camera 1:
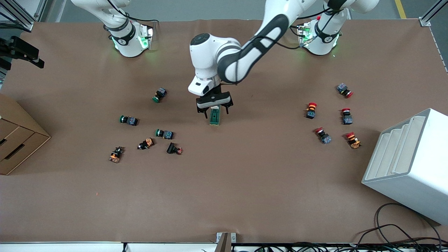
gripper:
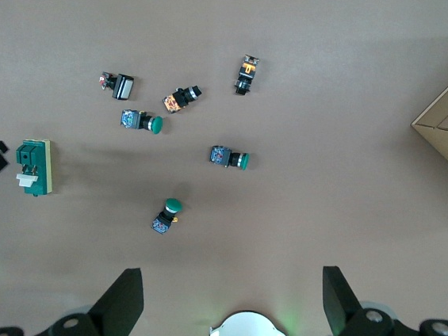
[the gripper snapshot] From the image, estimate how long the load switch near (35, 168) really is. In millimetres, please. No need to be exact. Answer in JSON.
{"estimate_mm": 123}
